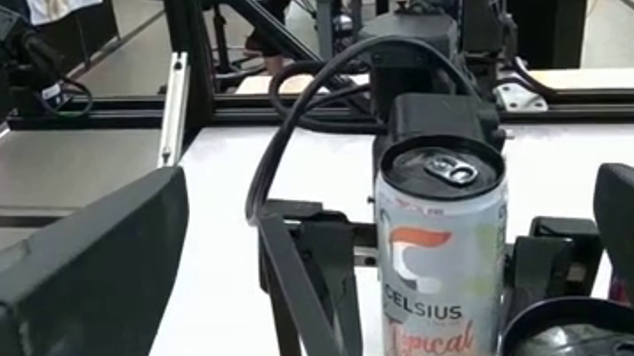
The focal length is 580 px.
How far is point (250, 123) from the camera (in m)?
0.779
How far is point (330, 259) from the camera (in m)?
0.289
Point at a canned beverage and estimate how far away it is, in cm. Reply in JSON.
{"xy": [440, 181], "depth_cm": 24.5}
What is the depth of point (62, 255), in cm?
6.9
